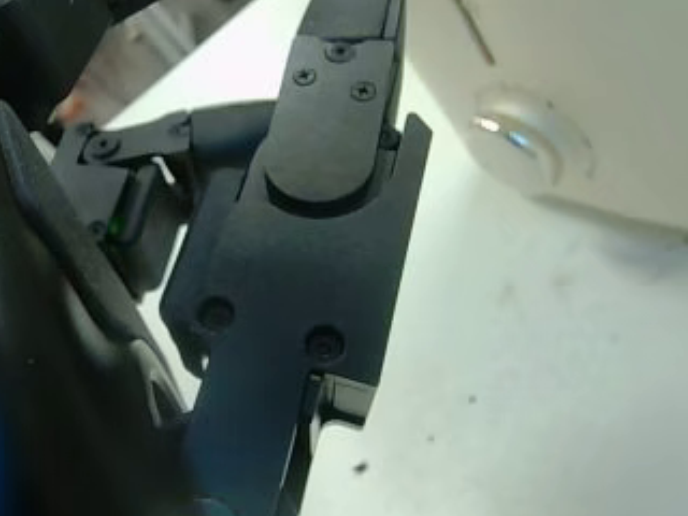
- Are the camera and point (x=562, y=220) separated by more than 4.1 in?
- Yes.
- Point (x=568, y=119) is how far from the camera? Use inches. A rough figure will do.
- 7 in.
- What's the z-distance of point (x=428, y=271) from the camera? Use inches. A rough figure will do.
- 10 in.
